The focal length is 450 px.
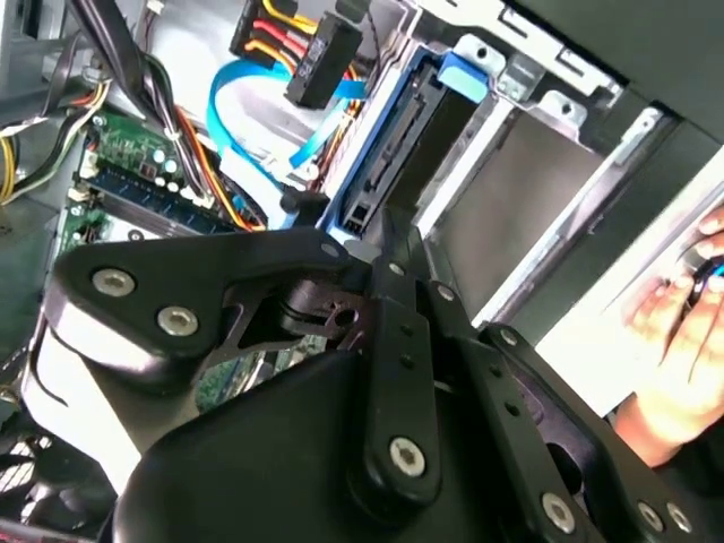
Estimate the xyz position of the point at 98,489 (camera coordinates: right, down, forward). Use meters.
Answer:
(-0.188, 0.159, 0.319)

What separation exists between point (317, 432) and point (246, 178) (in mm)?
83

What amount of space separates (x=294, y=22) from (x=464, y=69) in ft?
0.183

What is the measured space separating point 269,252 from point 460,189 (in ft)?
0.841

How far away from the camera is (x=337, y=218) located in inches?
7.17

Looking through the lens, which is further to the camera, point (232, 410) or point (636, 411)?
point (636, 411)

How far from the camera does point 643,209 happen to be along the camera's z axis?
0.155 m

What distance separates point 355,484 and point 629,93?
146mm

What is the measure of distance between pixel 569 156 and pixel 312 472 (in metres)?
0.195

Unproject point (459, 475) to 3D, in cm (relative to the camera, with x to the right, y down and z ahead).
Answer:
(1.7, 3.5, 7.4)

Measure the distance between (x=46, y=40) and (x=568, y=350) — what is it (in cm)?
44.0

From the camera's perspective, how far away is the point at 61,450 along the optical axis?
327 millimetres

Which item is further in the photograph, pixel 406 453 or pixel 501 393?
pixel 501 393

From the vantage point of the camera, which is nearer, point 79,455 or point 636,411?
point 79,455

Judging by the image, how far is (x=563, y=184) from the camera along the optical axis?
203mm

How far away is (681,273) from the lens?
362mm

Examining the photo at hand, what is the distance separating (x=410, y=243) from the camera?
0.472ft

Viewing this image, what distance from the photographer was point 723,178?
33.3cm

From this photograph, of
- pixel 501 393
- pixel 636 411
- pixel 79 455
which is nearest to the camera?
pixel 501 393

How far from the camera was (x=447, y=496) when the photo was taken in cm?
7.0

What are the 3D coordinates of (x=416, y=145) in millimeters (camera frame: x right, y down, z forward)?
(21, -46, 166)

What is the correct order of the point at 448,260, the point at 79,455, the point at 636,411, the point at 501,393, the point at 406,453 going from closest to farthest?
the point at 406,453, the point at 501,393, the point at 448,260, the point at 79,455, the point at 636,411

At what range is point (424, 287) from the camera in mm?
127
